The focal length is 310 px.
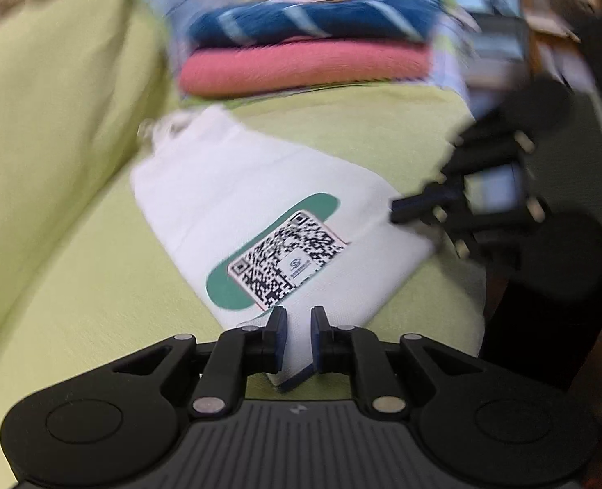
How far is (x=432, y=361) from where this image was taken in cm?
7.5

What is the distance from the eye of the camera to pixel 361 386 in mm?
69

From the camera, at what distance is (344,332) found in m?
0.10

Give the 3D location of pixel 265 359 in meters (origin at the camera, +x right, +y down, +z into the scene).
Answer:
(-0.012, 0.039, 0.099)

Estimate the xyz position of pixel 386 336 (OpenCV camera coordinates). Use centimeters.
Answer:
(4.9, 5.3, 16.6)

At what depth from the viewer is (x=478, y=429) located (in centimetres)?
4.7

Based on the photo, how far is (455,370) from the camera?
0.243ft

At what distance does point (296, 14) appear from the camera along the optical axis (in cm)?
37.1

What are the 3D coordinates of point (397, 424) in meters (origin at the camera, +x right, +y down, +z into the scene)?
(0.020, 0.037, 0.054)

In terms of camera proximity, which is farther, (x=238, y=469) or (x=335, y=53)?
(x=335, y=53)

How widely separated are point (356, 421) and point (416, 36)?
0.47m

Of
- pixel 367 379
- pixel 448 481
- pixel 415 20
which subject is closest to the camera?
pixel 448 481

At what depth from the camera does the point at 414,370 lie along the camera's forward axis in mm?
78

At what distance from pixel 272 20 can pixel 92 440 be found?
0.52 m

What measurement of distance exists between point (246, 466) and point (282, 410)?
0.02 meters

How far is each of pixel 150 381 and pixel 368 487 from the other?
0.182 ft

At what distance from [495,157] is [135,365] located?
0.20 meters

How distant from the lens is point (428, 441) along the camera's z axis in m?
0.05

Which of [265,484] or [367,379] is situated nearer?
[265,484]

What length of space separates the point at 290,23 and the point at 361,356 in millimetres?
473

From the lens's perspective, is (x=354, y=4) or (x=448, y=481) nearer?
(x=448, y=481)

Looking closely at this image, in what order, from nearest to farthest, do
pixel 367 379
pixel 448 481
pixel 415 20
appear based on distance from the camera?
pixel 448 481
pixel 367 379
pixel 415 20

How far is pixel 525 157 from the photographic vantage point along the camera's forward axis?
121 millimetres
